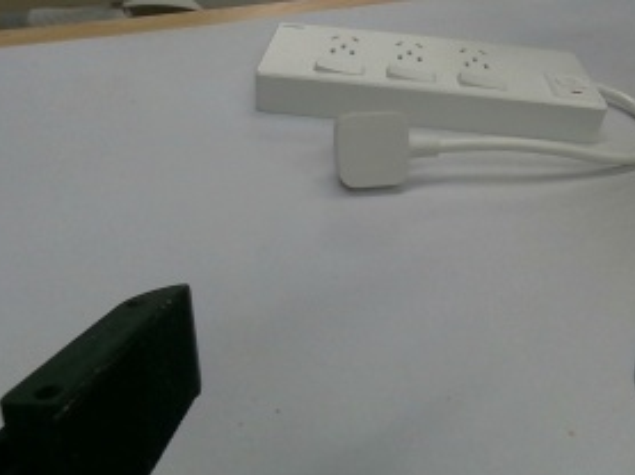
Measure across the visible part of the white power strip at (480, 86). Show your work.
Real span ≈ 21.3 cm
Opposite edges: (260, 65), (603, 99)
Span in the image = √((603 − 260)² + (99 − 65)²) = 345 px
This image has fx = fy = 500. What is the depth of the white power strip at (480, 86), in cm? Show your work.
Depth = focal length × real span / span in the image = 500 × 21.3 / 345 = 30.9 cm
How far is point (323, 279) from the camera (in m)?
0.21
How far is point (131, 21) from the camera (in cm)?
45.1
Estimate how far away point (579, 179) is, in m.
0.29
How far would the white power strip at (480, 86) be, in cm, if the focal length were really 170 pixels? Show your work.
Depth = focal length × real span / span in the image = 170 × 21.3 / 345 = 10.5 cm
